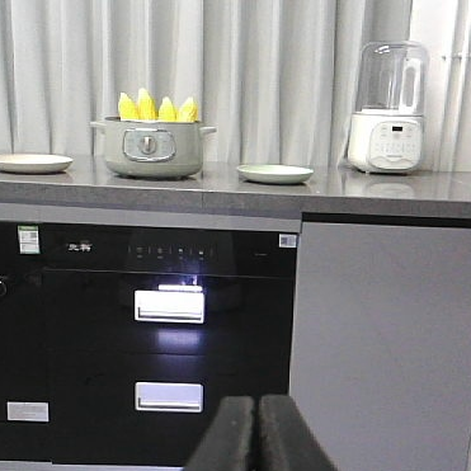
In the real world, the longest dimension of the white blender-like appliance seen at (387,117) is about 36.6 centimeters.
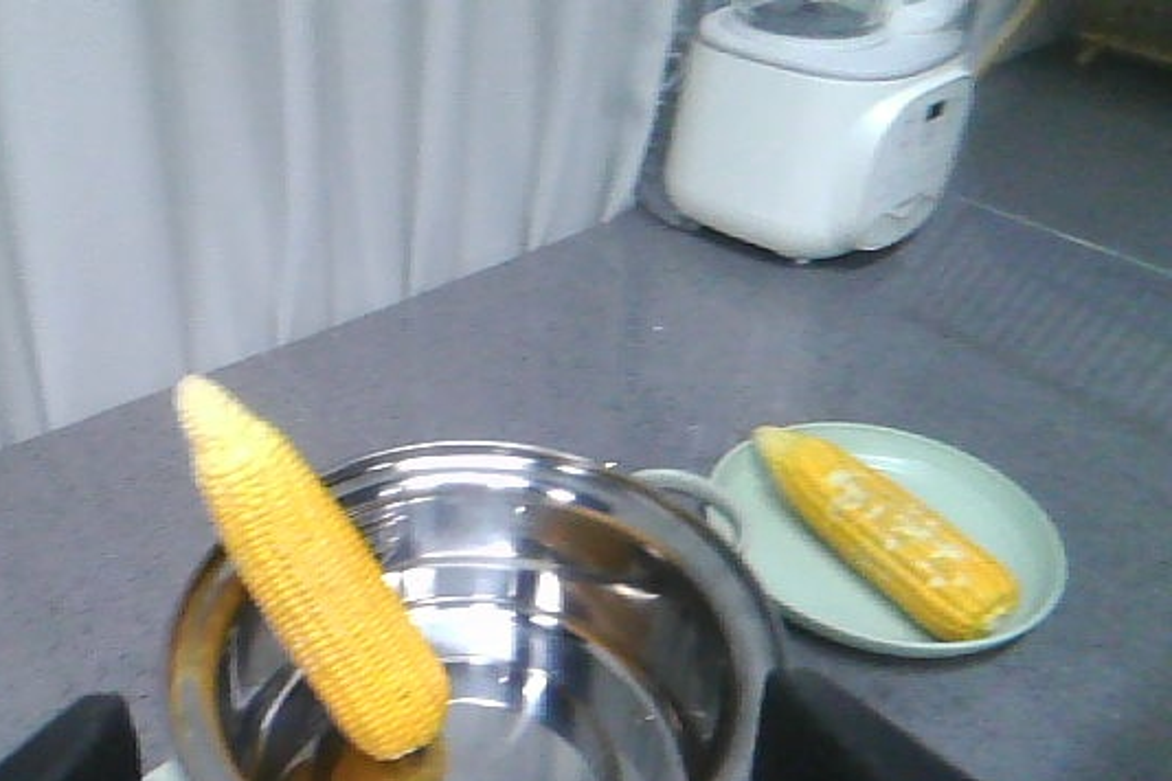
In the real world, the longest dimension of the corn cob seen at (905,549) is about 17.8 centimeters.
